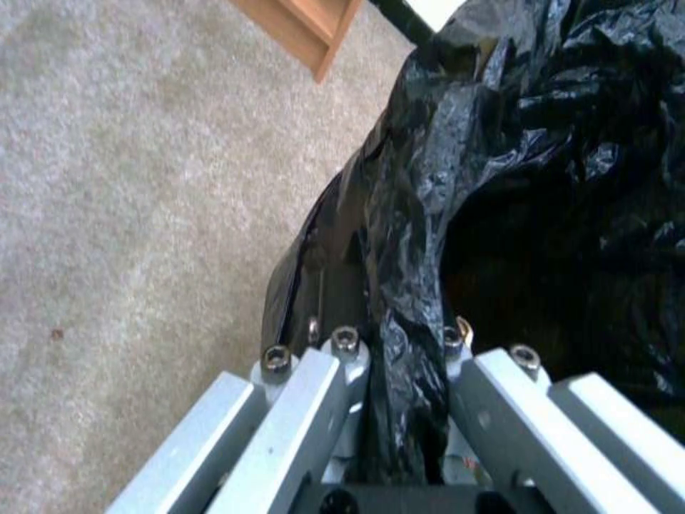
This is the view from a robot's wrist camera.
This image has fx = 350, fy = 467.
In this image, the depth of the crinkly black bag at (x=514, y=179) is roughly 17.6 centimeters.
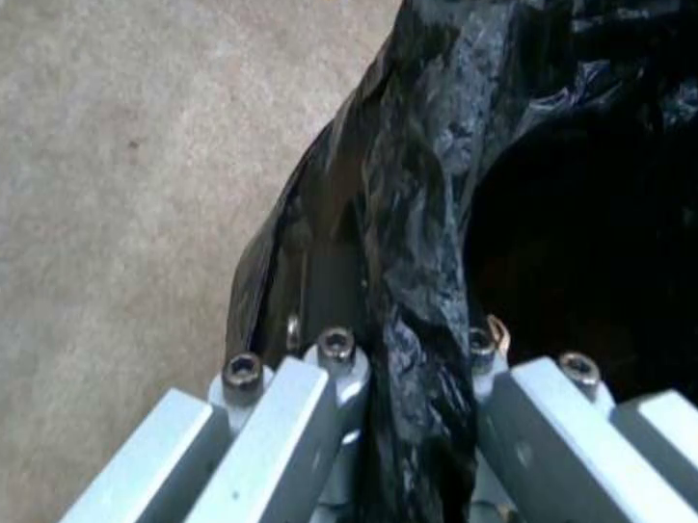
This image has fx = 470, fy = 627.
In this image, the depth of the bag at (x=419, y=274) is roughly 9.0 centimeters.
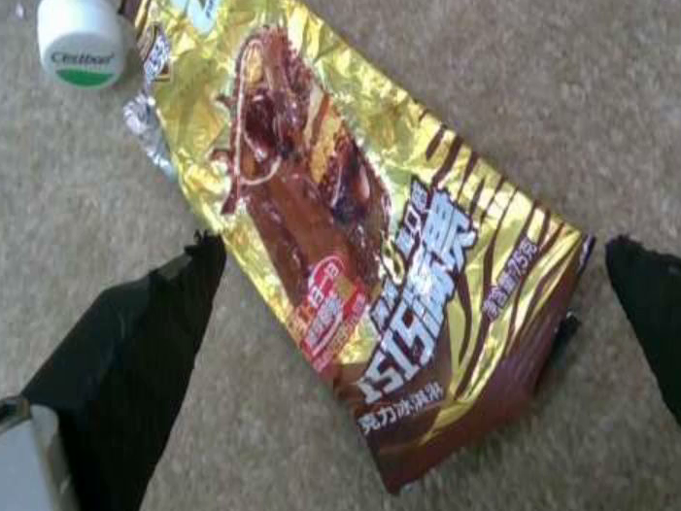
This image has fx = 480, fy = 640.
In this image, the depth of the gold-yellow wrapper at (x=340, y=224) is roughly 16.0 centimeters.
